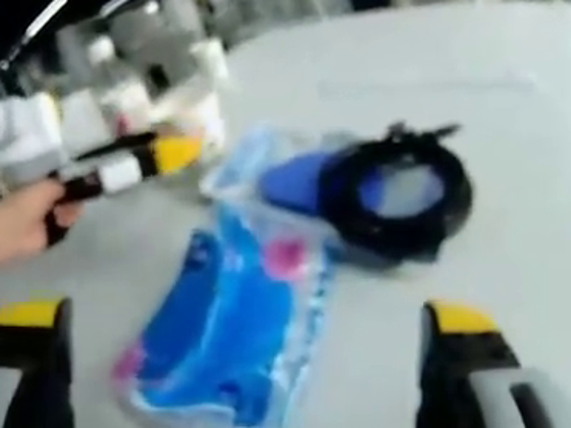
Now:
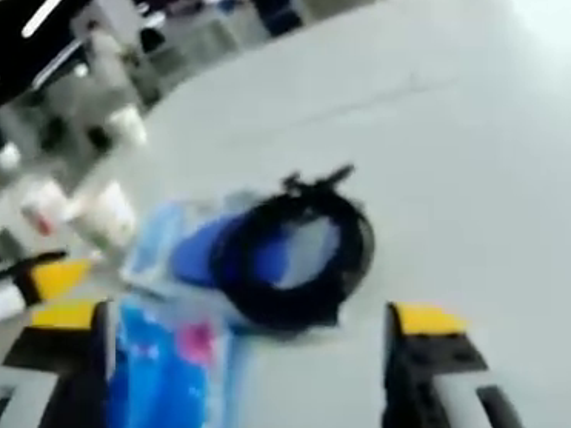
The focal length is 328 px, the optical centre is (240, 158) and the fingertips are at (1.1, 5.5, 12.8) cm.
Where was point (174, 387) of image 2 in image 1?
[254, 302]
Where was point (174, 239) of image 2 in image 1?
[262, 165]
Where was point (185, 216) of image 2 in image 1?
[276, 145]
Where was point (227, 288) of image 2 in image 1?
[326, 209]
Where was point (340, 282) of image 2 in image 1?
[442, 222]
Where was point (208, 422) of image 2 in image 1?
[288, 344]
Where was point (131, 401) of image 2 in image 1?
[213, 307]
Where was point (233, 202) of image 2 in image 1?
[329, 139]
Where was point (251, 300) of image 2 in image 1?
[352, 224]
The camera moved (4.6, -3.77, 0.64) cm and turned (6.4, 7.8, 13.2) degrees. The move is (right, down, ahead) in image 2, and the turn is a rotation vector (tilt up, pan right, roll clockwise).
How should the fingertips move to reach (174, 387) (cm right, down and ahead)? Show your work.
Match in image 1: (254, 302)
Lens distortion: too large to triangulate
Depth ~ 15.5 cm
Right of the camera ~ -3.8 cm
Down from the camera ~ 13.4 cm
Offset = (right, down, depth) - fingertips = (-3.8, 13.4, 15.5) - (1.1, 5.5, 12.8) = (-4.9, 7.9, 2.7) cm
Would closing now pinch that exact spot? no
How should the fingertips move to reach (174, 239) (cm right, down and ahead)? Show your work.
Match in image 1: (262, 165)
Lens distortion: small
Corrected for the turn = (262, 165) rotated by (-6.4, -7.8, -13.2) degrees = (223, 202)
Shift in x = 223 - 174 = 49 px
Pixels from centre = 223 - 240 = -17 px
Depth = (focal length * move right - pixels from centre * move ahead) / shift = (328 * 4.6 - (-17) * 0.64) / 49 = (1508.8 - (-10.88)) / 49 = 1519.68 / 49 = 31.0 cm
Right of the camera ~ -6.4 cm
Down from the camera ~ 7.9 cm
Offset = (right, down, depth) - fingertips = (-6.4, 7.9, 31.0) - (1.1, 5.5, 12.8) = (-7.5, 2.4, 18.2) cm
Would closing now pinch that exact spot? no
